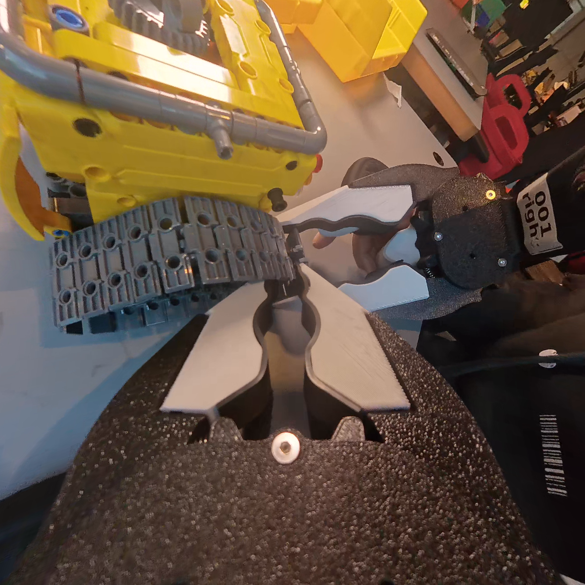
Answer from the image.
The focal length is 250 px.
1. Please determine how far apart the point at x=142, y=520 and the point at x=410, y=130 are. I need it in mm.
627 millimeters
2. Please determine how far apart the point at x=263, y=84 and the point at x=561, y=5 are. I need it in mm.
5662 millimeters
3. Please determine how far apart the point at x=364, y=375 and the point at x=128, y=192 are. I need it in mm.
102 millimeters
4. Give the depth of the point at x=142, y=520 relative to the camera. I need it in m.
0.042 meters
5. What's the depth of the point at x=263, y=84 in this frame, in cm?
8.9 centimeters
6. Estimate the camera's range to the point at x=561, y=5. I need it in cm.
304.2 centimeters
